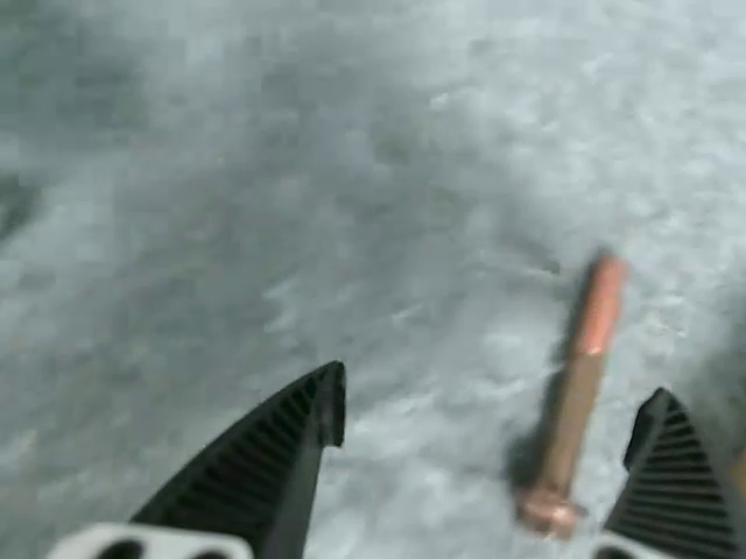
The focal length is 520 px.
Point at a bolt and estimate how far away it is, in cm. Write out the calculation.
Pixel: (574, 402)
Opposite edges: (541, 534), (624, 272)
Span in pixels = sqrt((624 - 541)**2 + (534 - 272)**2) = 275 px
Actual span ~ 7.7 cm
Depth = focal length * actual span / span in pixels = 520 * 7.7 / 275 = 14.6 cm
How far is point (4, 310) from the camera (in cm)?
13.8
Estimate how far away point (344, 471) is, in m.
0.144
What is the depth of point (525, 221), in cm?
15.5
